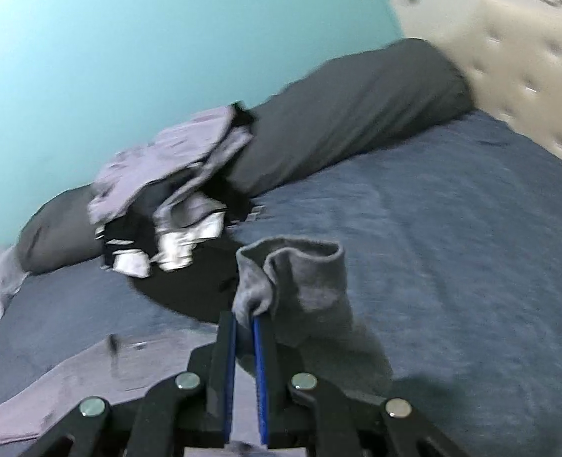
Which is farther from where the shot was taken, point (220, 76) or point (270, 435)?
point (220, 76)

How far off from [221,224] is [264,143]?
10.28 inches

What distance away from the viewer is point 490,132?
0.614 metres

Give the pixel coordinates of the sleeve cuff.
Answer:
(294,279)

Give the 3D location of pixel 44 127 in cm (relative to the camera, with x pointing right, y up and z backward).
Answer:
(-102.6, 47.3, -101.0)

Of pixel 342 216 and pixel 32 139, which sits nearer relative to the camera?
pixel 342 216

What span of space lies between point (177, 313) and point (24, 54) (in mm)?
1295

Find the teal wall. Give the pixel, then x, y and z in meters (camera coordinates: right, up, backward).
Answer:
(119, 25), at (-0.566, 0.773, -0.843)

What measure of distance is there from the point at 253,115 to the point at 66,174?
0.926 metres

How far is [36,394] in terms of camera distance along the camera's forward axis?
0.479 metres

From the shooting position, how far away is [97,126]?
105.5 cm

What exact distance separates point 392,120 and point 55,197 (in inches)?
52.58

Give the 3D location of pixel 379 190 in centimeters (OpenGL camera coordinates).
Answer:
(22.4, 8.6, -66.9)

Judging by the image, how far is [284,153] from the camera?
0.812 meters

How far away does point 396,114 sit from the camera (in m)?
0.727

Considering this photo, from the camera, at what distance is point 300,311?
0.449 feet

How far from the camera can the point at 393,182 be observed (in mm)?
675

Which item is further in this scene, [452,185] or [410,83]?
[410,83]

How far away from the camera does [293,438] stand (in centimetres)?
6.4
